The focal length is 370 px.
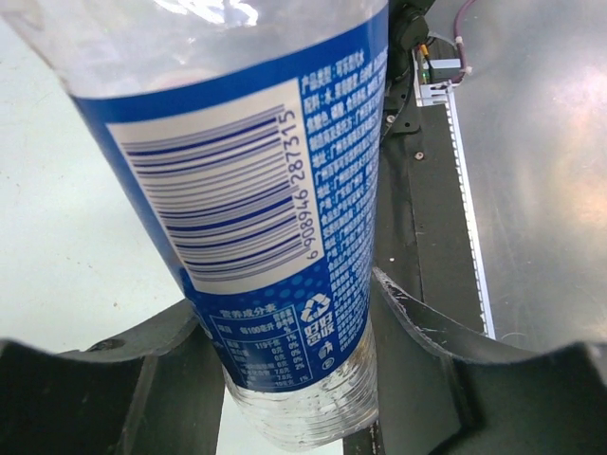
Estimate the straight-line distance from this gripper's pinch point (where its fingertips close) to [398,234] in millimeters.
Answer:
282

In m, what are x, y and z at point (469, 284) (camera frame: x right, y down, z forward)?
(0.171, 0.058, 0.390)

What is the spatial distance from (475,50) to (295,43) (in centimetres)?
51.6

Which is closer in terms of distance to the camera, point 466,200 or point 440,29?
point 466,200

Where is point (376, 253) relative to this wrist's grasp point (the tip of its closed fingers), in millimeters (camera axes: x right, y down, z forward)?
(78, 8, 259)

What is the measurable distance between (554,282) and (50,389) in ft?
1.483

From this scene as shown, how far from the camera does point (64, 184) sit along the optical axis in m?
0.463

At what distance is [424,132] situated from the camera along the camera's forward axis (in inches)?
17.41

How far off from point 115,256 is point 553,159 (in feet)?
1.714

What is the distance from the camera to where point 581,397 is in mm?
37

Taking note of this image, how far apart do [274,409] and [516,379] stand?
8.1 centimetres

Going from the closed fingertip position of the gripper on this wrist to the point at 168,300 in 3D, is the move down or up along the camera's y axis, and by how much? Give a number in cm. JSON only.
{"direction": "down", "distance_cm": 6.0}

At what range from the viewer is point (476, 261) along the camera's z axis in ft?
1.304

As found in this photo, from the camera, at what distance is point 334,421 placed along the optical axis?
12.1 cm

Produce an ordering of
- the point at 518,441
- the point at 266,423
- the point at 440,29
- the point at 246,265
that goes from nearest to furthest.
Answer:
the point at 518,441, the point at 246,265, the point at 266,423, the point at 440,29

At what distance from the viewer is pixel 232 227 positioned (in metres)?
0.064

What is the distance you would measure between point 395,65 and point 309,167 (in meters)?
0.423

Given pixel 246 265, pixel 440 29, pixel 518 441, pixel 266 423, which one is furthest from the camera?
pixel 440 29

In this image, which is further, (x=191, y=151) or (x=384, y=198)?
(x=384, y=198)

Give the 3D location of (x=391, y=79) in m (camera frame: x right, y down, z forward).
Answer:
(0.103, -0.184, 0.449)

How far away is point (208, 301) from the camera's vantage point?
3.12 inches

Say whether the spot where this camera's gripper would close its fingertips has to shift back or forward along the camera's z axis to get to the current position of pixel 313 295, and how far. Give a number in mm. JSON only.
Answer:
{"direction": "back", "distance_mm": 69}

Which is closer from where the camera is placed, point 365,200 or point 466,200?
point 365,200

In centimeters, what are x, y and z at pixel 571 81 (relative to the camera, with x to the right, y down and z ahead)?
(32.6, -18.3, 45.1)

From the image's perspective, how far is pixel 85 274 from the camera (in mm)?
428

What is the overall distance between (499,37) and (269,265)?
0.545m

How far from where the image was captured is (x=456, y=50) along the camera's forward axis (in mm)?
471
